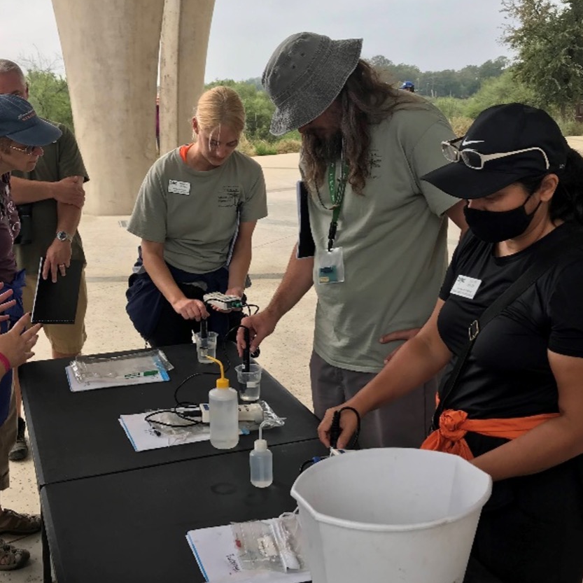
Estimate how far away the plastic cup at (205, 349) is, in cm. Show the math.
Edge pixels: (208, 331), (208, 364)
True size ≈ 11.8 cm
Size in the image = 364 - 331 = 33 px
Focal length ≈ 690 px
Depth = focal length · true size / size in the image = 690 · 11.8 / 33 = 246.7 cm
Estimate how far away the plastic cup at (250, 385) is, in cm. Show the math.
Edge pixels: (252, 363), (252, 402)
True size ≈ 12.2 cm
Size in the image = 402 - 363 = 39 px
Depth = focal length · true size / size in the image = 690 · 12.2 / 39 = 215.8 cm
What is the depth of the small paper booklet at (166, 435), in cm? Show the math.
Edge pixels: (126, 435), (207, 425)
True size ≈ 22.6 cm
Size in the image = √((207 - 126)² + (435 - 425)²) = 82 px
Depth = focal length · true size / size in the image = 690 · 22.6 / 82 = 190.2 cm
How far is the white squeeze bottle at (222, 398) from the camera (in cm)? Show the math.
Edge pixels: (218, 359), (222, 450)
True size ≈ 24.1 cm
Size in the image = √((222 - 218)² + (450 - 359)²) = 91 px
Depth = focal length · true size / size in the image = 690 · 24.1 / 91 = 182.7 cm
